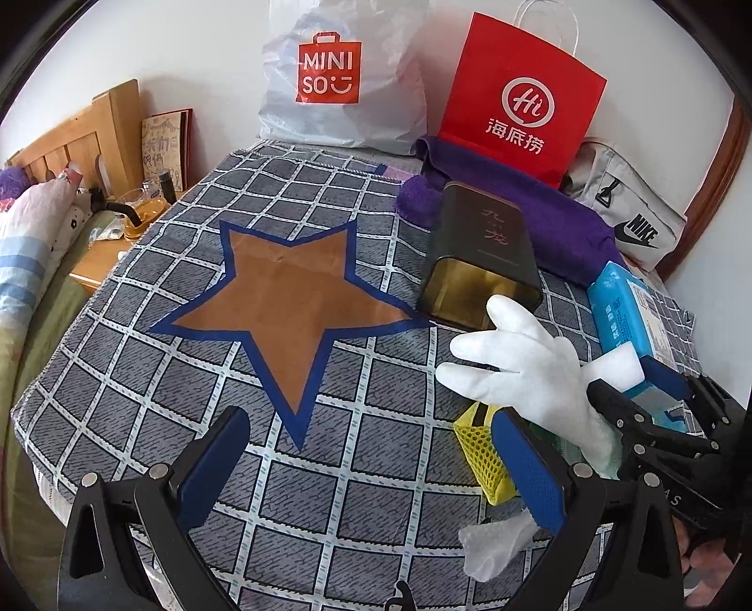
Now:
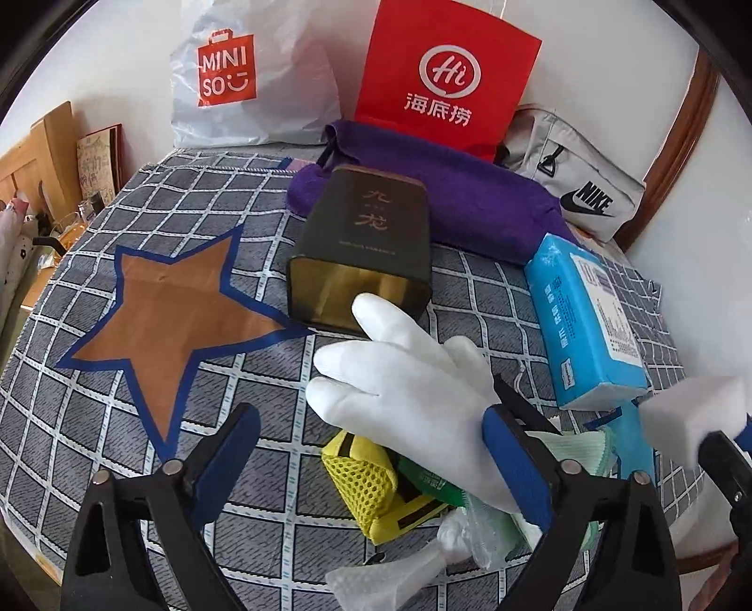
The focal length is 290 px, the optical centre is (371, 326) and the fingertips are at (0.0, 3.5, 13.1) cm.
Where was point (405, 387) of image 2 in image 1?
[539, 367]
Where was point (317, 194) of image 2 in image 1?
[431, 204]
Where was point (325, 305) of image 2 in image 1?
[442, 302]
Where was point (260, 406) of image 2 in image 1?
[396, 384]
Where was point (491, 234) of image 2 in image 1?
[560, 256]
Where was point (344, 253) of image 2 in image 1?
[482, 259]
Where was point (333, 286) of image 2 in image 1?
[451, 287]
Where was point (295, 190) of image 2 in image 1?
[406, 197]
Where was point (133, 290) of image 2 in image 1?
[247, 266]
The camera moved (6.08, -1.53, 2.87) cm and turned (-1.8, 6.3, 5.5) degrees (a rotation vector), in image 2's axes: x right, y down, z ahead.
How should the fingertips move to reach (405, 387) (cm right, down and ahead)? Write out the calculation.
In image 1: (539, 367)
Lens distortion: too large to triangulate
Depth by eye ≈ 11.3 cm
Right of the camera = (x − centre x) × depth ÷ focal length = (405 − 371) × 11.3 ÷ 290 = 1.3 cm
Down from the camera = (y − centre y) × depth ÷ focal length = (387 − 326) × 11.3 ÷ 290 = 2.4 cm
From the fingertips = (right, down, depth) − fingertips = (1.3, 2.4, 11.3) − (0.0, 3.5, 13.1) = (1.3, -1.1, -1.8) cm
Between the fingers? maybe
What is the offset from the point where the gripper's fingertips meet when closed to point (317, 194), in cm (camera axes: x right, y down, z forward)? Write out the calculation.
In image 1: (431, 204)
Lens distortion: too large to triangulate
Depth by eye ≈ 22.8 cm
Right of the camera ≈ -4.6 cm
Down from the camera ≈ -11.4 cm
From the fingertips = (right, down, depth) − fingertips = (-4.6, -11.4, 22.8) − (0.0, 3.5, 13.1) = (-4.6, -14.9, 9.7) cm
Between the fingers? no
